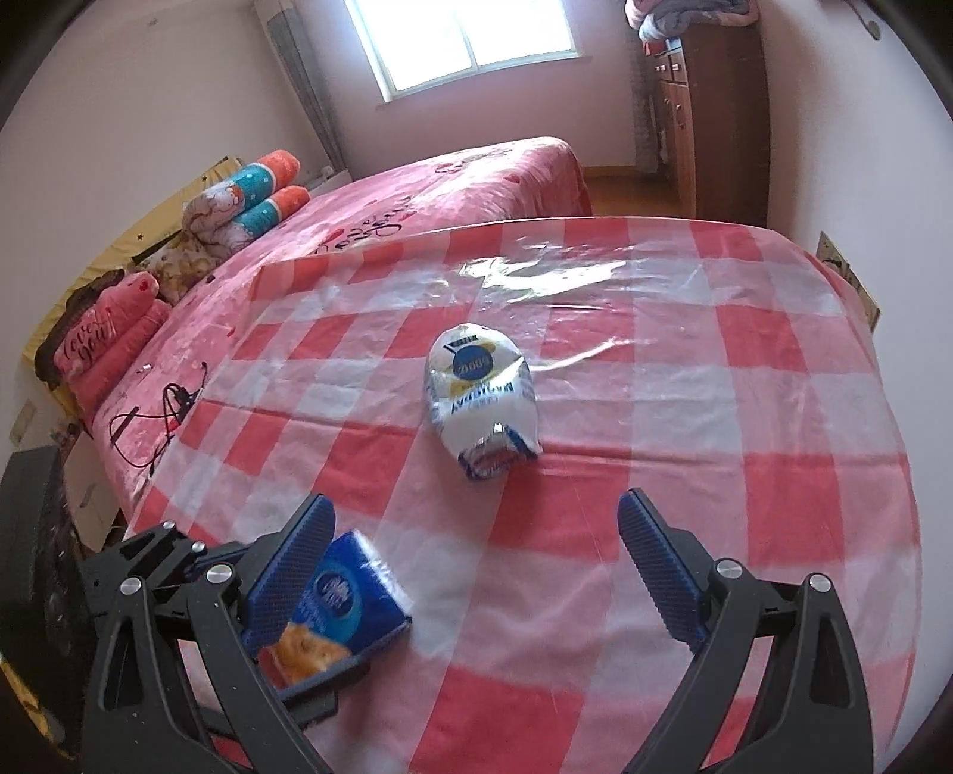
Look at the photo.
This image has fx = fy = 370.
**Give a pixel on a wooden cabinet, and its distance along the optical axis in m.**
(709, 119), 0.785m

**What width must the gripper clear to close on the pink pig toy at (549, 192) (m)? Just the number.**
No pink pig toy in this image.

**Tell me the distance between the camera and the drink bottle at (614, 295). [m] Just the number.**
Drink bottle not found.

**Give the pixel coordinates of the pink bed.**
(447, 185)

**Check whether the camera can see a wrapper. Yes or no?**
Yes.

